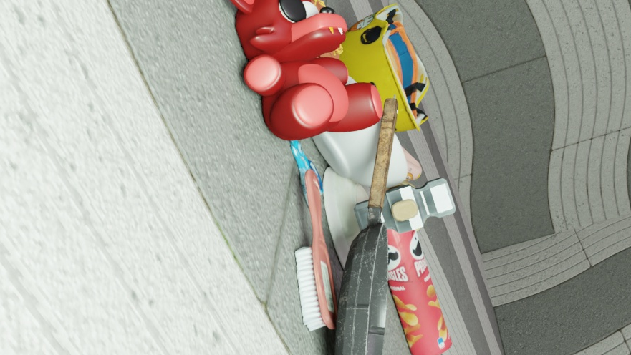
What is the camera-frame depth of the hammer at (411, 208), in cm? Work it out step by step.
Edge pixels: (356, 219), (454, 199)
True span across the line of sight ~ 14.2 cm
Span in the image = sqrt((454 - 356)**2 + (219 - 199)**2) = 100 px
Focal length ~ 660 px
Distance from the camera = focal length * true span / span in the image = 660 * 14.2 / 100 = 93.7 cm
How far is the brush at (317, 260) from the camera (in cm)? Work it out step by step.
Edge pixels: (306, 170), (327, 328)
True span across the line of sight ~ 16.3 cm
Span in the image = sqrt((327 - 306)**2 + (328 - 170)**2) = 159 px
Distance from the camera = focal length * true span / span in the image = 660 * 16.3 / 159 = 67.7 cm
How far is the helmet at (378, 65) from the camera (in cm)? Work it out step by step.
Edge pixels: (365, 17), (412, 129)
True span across the line of sight ~ 21.4 cm
Span in the image = sqrt((412 - 365)**2 + (129 - 17)**2) = 121 px
Distance from the camera = focal length * true span / span in the image = 660 * 21.4 / 121 = 116.7 cm
